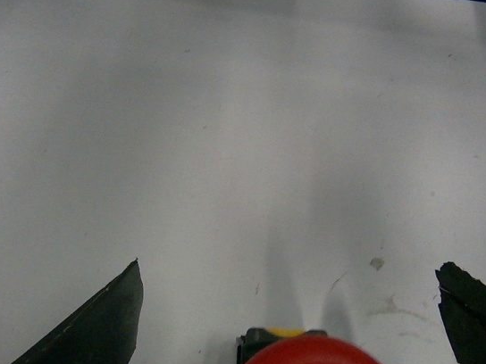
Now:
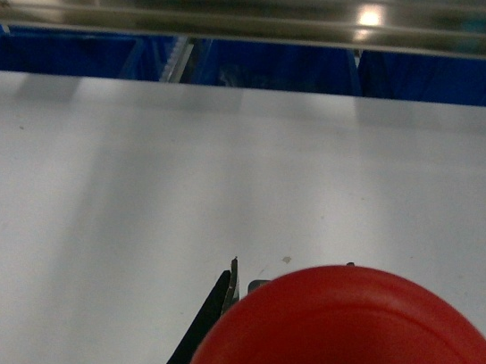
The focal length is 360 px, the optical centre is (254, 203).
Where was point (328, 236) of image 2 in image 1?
[443, 227]
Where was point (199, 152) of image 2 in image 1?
[229, 71]
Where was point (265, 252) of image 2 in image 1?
[340, 248]
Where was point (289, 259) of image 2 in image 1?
[380, 262]
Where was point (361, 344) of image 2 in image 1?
on the gripper
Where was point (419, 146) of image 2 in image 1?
out of view
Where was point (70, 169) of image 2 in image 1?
[14, 87]
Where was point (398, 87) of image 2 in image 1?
hidden
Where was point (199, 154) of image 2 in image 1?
[229, 76]
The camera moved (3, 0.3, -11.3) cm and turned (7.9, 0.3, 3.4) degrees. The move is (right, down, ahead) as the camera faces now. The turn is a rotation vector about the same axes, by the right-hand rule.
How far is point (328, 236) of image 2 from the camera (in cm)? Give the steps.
Match in image 1: (443, 227)
Lens distortion: small
With the camera's turn undone = (443, 227) rotated by (-7.9, -0.3, -3.4) degrees = (446, 266)
Shift in x = 446 − 328 = 118 px
Pixels from centre = 446 − 254 = 192 px
Depth = (focal length × move right − pixels from centre × move ahead) ÷ shift = (360 × 3 − 192 × (-11.3)) ÷ 118 = (1080 − (-2169.6)) ÷ 118 = 3249.6 ÷ 118 = 27.5 cm
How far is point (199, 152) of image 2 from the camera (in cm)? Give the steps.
Match in image 1: (229, 71)
Lens distortion: small
With the camera's turn undone = (229, 71) rotated by (-7.9, -0.3, -3.4) degrees = (222, 127)
Shift in y = 127 − 152 = -25 px
Pixels from centre = 127 − 203 = -76 px
Depth = (focal length × move down − pixels from centre × move ahead) ÷ shift = (360 × 0.3 − (-76) × (-11.3)) ÷ (-25) = (108 − 858.8) ÷ (-25) = -750.8 ÷ (-25) = 30.0 cm
